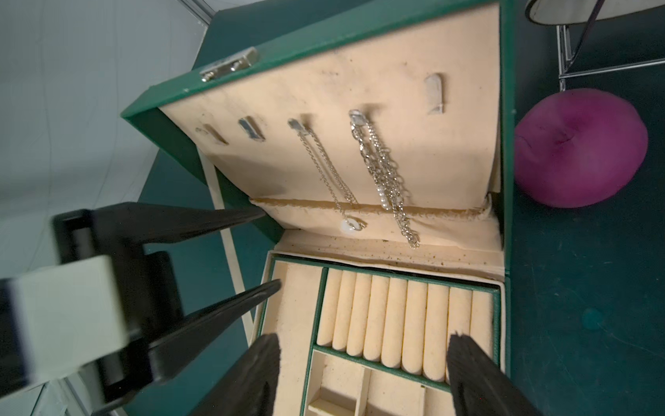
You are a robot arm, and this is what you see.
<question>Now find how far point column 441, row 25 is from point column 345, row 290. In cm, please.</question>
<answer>20.5 cm</answer>
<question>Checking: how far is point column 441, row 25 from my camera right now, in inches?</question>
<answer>3.5 in</answer>
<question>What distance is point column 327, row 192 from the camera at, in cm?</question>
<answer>20.6 cm</answer>
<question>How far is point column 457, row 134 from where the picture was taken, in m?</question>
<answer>0.122 m</answer>
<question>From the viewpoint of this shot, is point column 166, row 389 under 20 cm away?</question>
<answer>nope</answer>
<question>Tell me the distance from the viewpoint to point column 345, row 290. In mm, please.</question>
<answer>245 mm</answer>
